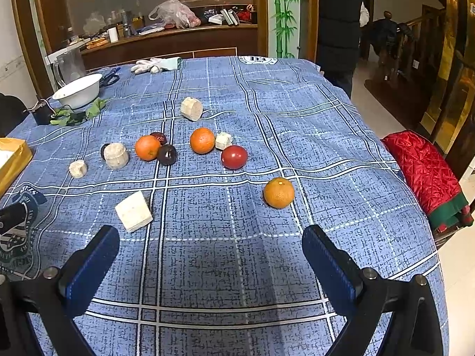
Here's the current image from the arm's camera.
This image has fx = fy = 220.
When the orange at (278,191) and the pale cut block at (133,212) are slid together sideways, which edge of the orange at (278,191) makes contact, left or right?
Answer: Left.
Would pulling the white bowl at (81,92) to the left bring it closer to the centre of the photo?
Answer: No.
